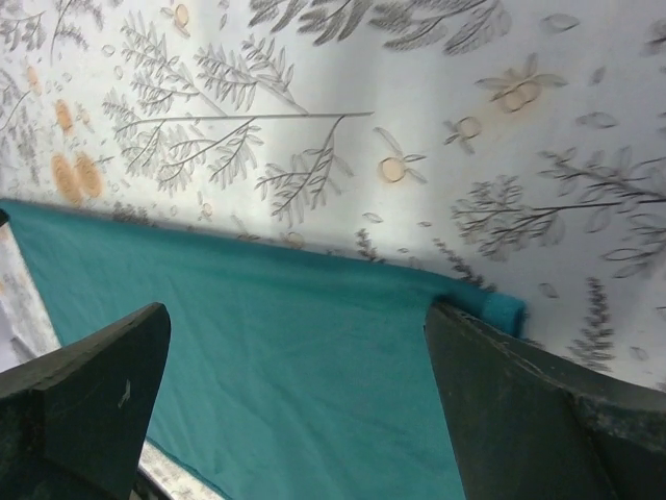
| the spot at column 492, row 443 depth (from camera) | 0.101m |
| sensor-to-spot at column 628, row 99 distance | 0.102m |
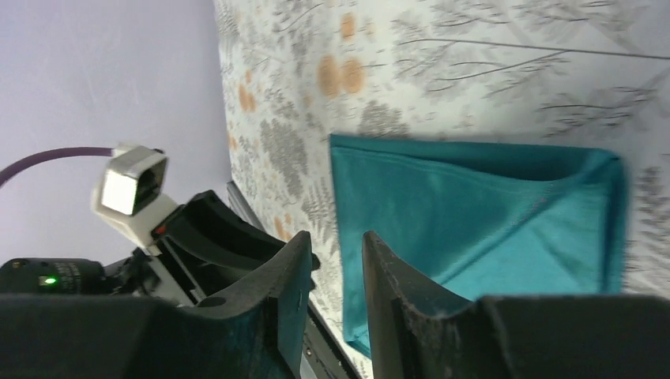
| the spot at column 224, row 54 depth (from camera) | 0.585m |
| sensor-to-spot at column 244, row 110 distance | 0.564m |
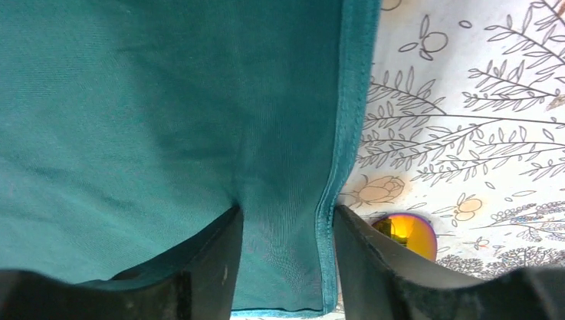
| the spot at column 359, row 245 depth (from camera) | 0.095m |
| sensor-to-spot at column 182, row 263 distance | 0.082m |
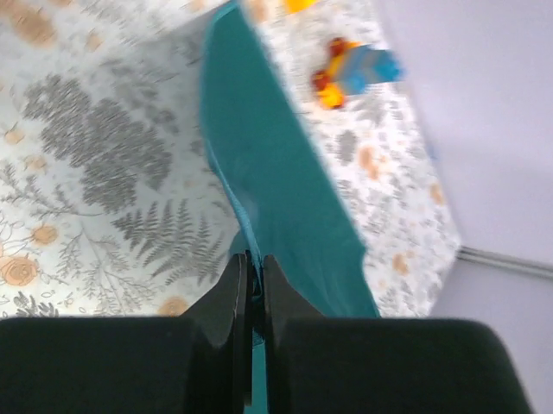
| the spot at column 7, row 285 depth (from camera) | 0.327m |
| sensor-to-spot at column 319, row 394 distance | 0.030m |
